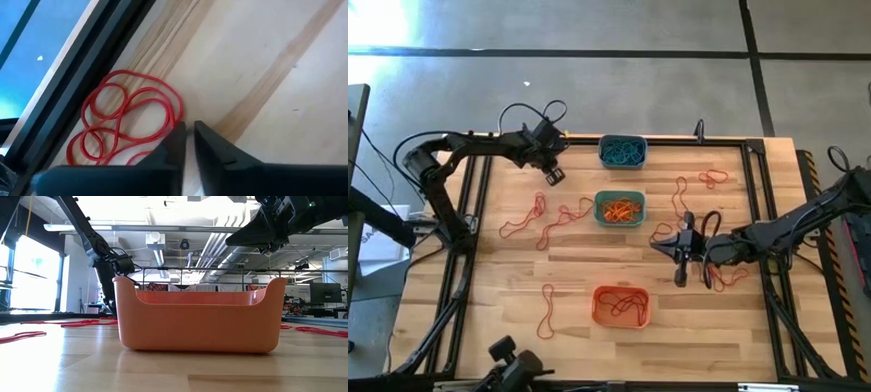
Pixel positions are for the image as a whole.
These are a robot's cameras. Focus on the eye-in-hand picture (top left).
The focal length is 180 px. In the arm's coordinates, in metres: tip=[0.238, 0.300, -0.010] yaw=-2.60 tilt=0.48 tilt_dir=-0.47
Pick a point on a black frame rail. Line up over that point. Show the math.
Black frame rail: at (82, 81)
Where the gripper would land: (191, 130)
Error right in the picture ≈ -0.064 m
Error up in the picture ≈ 0.030 m
Picture right, in the arm's axes = (cos(yaw), sin(yaw)) = (cos(-2.60), sin(-2.60)) = (-0.857, -0.516)
Picture up, in the arm's axes = (-sin(yaw), cos(yaw)) = (0.516, -0.857)
Move = error right × picture right + error up × picture up = -0.064 × (-0.857, -0.516) + 0.030 × (0.516, -0.857) = (0.070, 0.007) m
New position = tip + move = (0.238, 0.300) + (0.070, 0.007) = (0.308, 0.307) m
Length of the move = √(0.070² + 0.007²) = 0.070 m
Lined up to begin with (within 0.02 m)? 0.070 ≥ 0.02, so no
